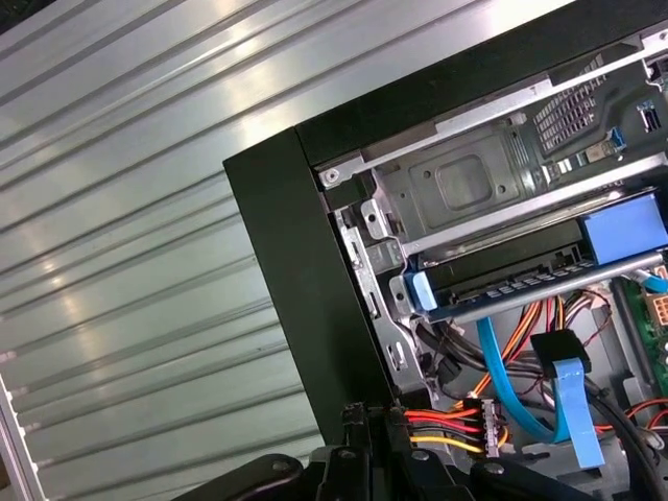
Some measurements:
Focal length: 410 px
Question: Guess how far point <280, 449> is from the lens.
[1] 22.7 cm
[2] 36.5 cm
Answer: 2

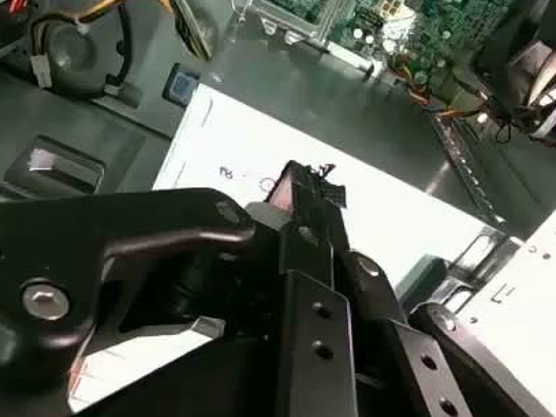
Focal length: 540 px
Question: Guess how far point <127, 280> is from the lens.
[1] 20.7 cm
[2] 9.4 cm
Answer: 2

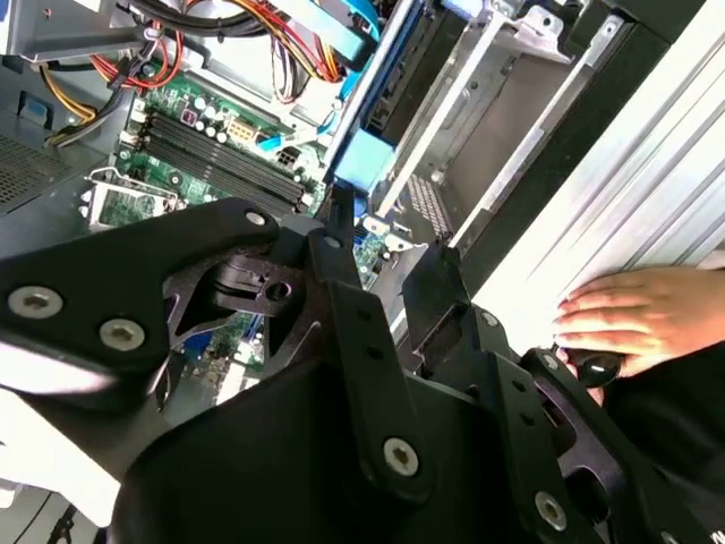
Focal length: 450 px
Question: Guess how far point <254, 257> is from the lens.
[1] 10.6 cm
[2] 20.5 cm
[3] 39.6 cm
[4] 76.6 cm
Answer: 1

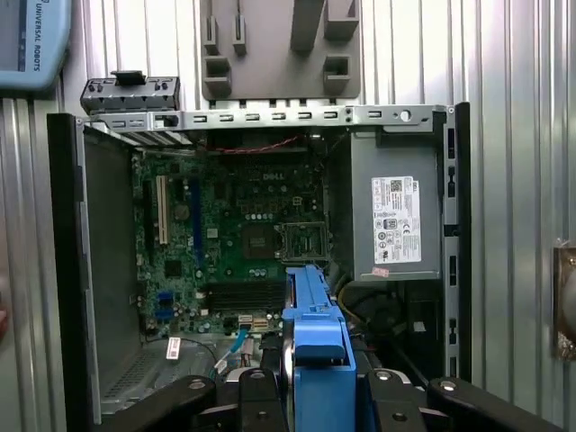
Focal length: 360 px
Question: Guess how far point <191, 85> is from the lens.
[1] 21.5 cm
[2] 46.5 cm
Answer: 2

